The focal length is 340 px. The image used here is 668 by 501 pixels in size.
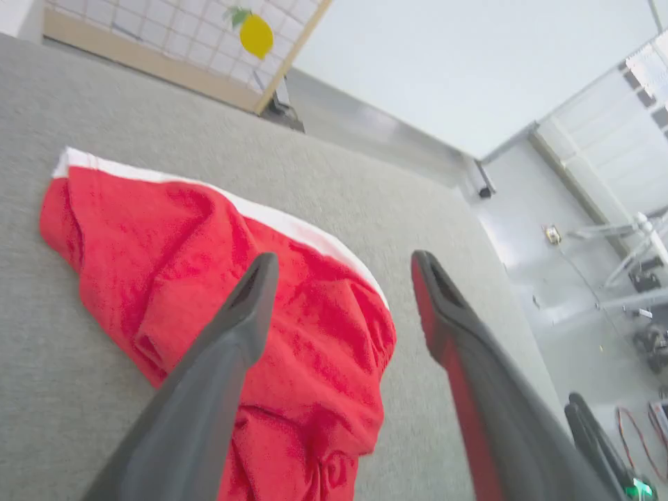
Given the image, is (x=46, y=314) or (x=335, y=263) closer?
(x=46, y=314)

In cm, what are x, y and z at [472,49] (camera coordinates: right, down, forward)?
(43.9, -64.1, 106.5)

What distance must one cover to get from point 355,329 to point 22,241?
19.4 centimetres

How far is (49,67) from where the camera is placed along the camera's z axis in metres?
0.222

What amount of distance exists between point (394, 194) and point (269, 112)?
0.564 m

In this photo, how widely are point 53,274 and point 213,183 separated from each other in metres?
0.122

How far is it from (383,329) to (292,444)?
0.110 meters

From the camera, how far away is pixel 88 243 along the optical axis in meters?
0.181

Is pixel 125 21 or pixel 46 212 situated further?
pixel 125 21

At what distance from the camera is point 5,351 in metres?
0.150

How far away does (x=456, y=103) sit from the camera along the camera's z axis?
4.181 feet

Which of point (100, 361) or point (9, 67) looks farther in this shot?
point (9, 67)

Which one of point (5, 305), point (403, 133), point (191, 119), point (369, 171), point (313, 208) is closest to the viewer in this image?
point (5, 305)

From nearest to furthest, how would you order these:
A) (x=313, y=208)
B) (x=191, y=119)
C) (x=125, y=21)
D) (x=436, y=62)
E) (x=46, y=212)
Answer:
(x=46, y=212) → (x=191, y=119) → (x=313, y=208) → (x=125, y=21) → (x=436, y=62)

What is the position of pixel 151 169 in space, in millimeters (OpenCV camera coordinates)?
(-127, -56, 233)

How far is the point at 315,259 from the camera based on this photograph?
266 mm

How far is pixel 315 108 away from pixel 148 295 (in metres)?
0.945

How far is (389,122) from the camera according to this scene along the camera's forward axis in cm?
128.4

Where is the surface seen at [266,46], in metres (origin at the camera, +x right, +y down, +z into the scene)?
(-0.144, -0.434, 0.709)

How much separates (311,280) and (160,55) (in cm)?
67.9

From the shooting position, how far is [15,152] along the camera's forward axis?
0.184 meters

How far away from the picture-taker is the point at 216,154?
0.913 ft

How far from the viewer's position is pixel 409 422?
0.964 ft
